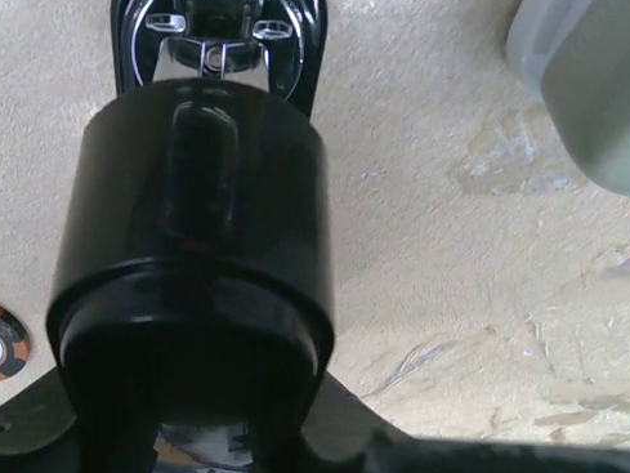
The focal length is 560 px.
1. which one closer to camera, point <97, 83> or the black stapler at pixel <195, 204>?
black stapler at pixel <195, 204>
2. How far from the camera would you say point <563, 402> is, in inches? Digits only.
7.6
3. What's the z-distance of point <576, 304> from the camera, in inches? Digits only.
6.3
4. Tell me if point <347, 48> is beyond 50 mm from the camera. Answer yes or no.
Yes
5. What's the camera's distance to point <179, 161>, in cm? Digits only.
6.0
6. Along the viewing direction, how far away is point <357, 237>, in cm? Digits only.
13.4
